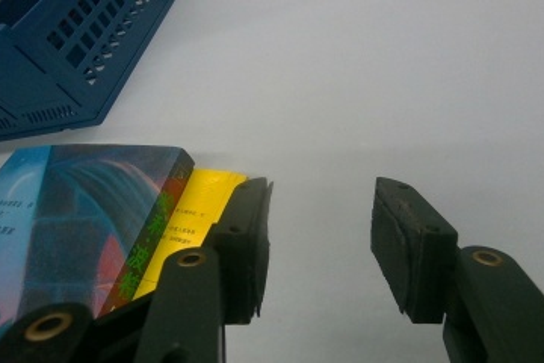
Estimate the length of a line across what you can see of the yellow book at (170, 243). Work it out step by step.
Actual size ≈ 8.0 cm
Endpoints: (134, 294), (222, 171)
Size in pixels = √((222 - 134)² + (294 - 171)²) = 151 px
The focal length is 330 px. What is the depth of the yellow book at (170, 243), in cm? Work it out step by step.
Distance = focal length · actual size / size in pixels = 330 · 8.0 / 151 = 17.5 cm
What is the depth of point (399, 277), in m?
0.080
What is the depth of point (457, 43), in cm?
22.5
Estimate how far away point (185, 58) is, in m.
0.321
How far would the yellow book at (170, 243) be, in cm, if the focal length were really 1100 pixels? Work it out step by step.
Distance = focal length · actual size / size in pixels = 1100 · 8.0 / 151 = 58.3 cm
